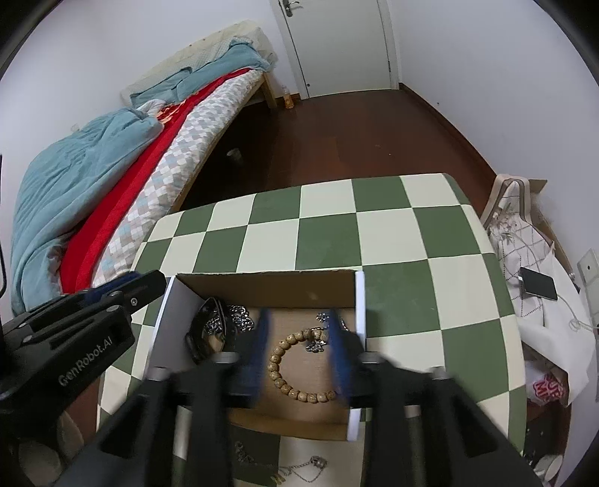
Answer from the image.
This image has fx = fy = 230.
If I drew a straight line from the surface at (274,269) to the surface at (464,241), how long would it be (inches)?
9
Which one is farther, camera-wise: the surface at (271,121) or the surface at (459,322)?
surface at (271,121)
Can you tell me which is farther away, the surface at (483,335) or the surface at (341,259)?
surface at (341,259)
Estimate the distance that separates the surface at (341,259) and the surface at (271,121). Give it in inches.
67
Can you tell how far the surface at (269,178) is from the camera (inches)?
44
